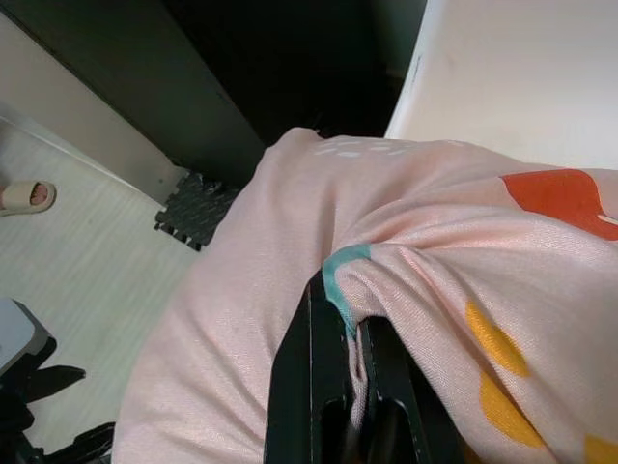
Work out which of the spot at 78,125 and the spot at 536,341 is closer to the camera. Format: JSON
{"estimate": "spot at 536,341"}

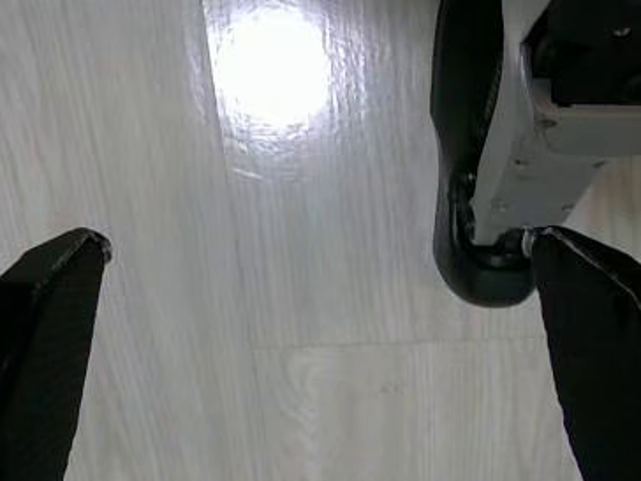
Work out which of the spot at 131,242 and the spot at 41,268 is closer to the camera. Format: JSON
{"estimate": "spot at 41,268"}

